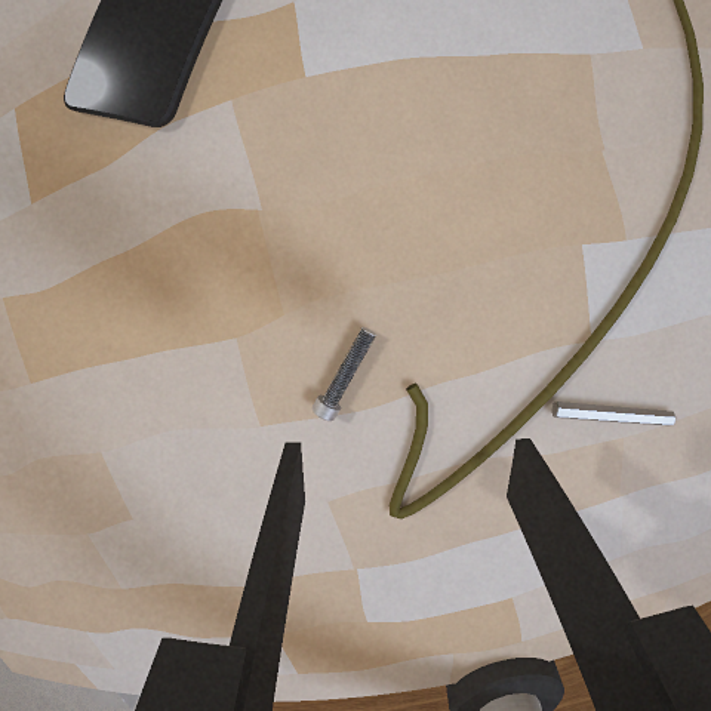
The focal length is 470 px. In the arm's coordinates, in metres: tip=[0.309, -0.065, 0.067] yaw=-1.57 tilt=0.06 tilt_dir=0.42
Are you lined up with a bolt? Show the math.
Bolt: pixel (344, 376)
Going straight down, the gripper lands at: (395, 374)
Error right in the picture ≈ -0.023 m
Error up in the picture ≈ 0.002 m
Picture right, in the arm's axes = (cos(yaw), sin(yaw)) = (cos(-1.57), sin(-1.57)) = (0.001, -1.000)
Picture up, in the arm's axes = (-sin(yaw), cos(yaw)) = (1.000, 0.001)
Move = error right × picture right + error up × picture up = -0.023 × (0.001, -1.000) + 0.002 × (1.000, 0.001) = (0.002, 0.023) m
Goal = tip + move = (0.309, -0.065) + (0.002, 0.023) = (0.311, -0.042) m
Length of the move = √(0.002² + 0.023²) = 0.023 m
Lined up (within 0.02 m)? 0.023 ≥ 0.02, so no
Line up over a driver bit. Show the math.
Driver bit: pixel (612, 414)
Going straight down, the gripper lands at: (395, 374)
Error right in the picture ≈ 0.114 m
Error up in the picture ≈ -0.019 m
Picture right, in the arm's axes = (cos(yaw), sin(yaw)) = (cos(-1.57), sin(-1.57)) = (0.001, -1.000)
Picture up, in the arm's axes = (-sin(yaw), cos(yaw)) = (1.000, 0.001)
Move = error right × picture right + error up × picture up = 0.114 × (0.001, -1.000) + (-0.019) × (1.000, 0.001) = (-0.019, -0.114) m
Goal = tip + move = (0.309, -0.065) + (-0.019, -0.114) = (0.290, -0.179) m
Length of the move = √((-0.019)² + (-0.114)²) = 0.116 m
Lined up before the move (within 0.02 m)? 0.116 ≥ 0.02, so no
